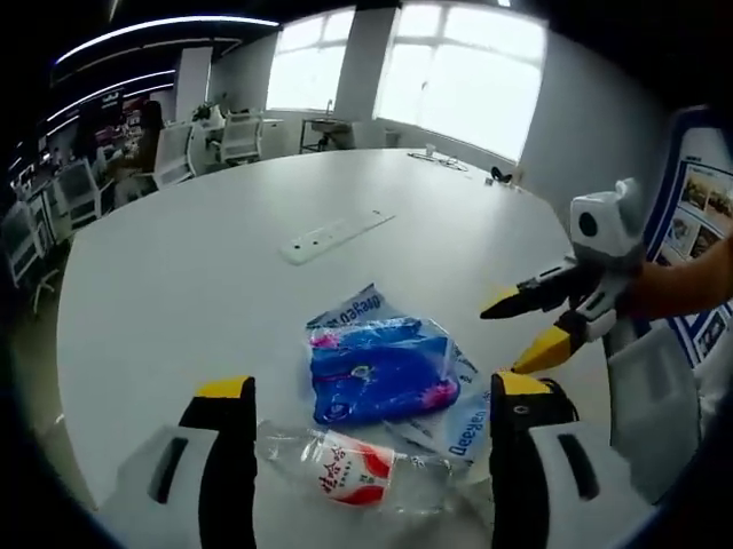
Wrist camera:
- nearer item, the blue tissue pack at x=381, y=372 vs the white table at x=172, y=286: blue tissue pack
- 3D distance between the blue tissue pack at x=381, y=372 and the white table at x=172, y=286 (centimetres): 30.6
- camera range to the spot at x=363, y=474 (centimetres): 11.0
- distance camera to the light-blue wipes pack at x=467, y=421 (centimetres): 18.5
